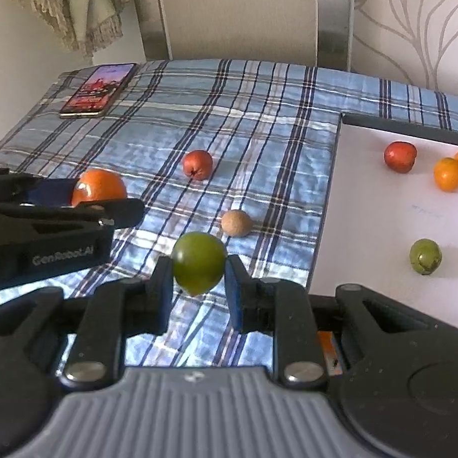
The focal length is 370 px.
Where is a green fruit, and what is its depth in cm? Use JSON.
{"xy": [199, 255], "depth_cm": 14.3}
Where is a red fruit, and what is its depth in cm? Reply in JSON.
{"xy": [400, 154], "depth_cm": 33.5}
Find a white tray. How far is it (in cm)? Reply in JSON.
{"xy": [378, 210], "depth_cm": 31.4}
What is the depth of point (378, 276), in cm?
26.2
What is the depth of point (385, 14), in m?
0.529
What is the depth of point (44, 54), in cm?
64.5
